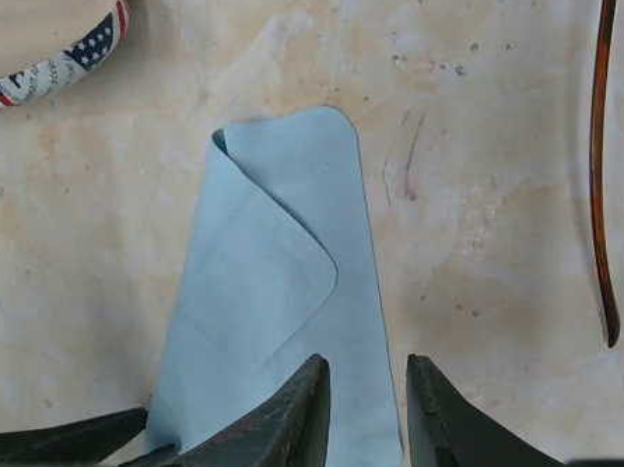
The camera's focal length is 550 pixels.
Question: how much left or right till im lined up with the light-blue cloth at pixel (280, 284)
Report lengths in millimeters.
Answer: Left 35 mm

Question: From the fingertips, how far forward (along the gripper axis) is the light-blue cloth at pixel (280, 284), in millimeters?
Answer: 52 mm

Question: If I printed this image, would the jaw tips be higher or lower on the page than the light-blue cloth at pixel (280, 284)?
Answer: Lower

